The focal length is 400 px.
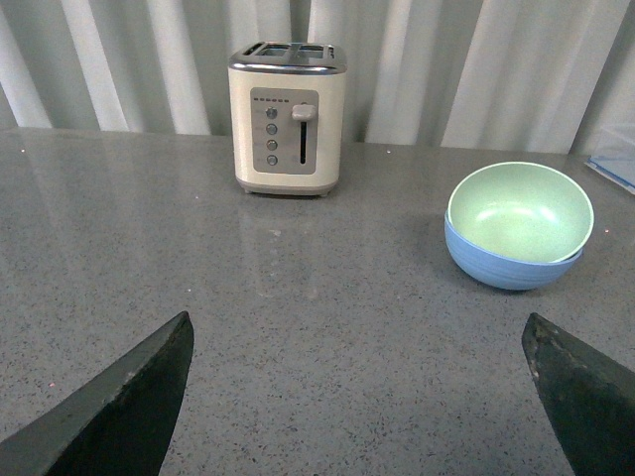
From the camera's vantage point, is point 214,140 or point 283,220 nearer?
point 283,220

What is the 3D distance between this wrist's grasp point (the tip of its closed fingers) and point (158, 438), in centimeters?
5.0

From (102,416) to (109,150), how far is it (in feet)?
2.592

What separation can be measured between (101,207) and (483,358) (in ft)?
1.643

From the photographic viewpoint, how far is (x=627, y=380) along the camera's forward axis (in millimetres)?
75

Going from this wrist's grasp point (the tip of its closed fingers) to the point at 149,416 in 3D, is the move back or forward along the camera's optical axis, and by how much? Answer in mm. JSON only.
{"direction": "back", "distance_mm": 23}

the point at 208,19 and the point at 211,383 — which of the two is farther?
the point at 208,19

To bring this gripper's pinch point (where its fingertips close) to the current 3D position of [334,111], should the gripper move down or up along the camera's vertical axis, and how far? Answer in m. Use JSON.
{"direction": "up", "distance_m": 0.188}

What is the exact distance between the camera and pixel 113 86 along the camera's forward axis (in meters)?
0.747

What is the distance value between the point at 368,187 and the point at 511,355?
35.3cm

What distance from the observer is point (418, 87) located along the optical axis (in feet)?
2.411

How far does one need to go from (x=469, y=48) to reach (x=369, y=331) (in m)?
0.587

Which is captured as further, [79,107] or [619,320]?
[79,107]

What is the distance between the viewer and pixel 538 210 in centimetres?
43.6

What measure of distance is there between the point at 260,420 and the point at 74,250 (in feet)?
1.034

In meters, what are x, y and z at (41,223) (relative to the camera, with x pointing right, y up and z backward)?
(-0.348, 0.026, -0.494)

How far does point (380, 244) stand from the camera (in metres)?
0.475

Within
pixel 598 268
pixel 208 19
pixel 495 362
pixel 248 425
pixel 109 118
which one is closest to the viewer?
pixel 248 425

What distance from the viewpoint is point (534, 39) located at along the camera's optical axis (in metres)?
0.683

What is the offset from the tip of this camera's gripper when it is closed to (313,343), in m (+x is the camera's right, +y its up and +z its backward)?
(-0.012, -0.063, -0.232)

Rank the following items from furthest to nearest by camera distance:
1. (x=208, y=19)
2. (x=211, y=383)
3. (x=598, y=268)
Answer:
(x=208, y=19) → (x=598, y=268) → (x=211, y=383)

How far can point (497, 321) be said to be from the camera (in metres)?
0.364

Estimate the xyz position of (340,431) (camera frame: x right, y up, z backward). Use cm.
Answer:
(1.6, -12.6, -26.5)

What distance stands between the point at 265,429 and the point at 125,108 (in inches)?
28.78

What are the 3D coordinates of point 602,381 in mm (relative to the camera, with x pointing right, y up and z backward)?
(55, -26, -75)

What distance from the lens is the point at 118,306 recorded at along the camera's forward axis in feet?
1.201

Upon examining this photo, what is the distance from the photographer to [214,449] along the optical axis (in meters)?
0.252
